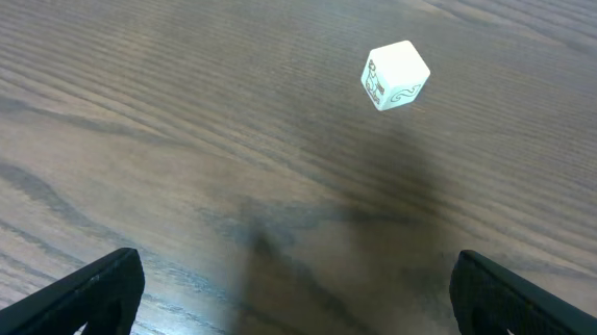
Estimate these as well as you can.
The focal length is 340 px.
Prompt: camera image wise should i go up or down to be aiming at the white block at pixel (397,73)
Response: Up from the camera's view.

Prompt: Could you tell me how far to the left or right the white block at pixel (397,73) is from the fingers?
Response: Approximately 6.4 cm to the right.

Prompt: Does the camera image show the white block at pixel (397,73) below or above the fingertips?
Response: The white block at pixel (397,73) appears above the fingertips in the camera image.

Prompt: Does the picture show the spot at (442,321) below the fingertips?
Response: Yes.

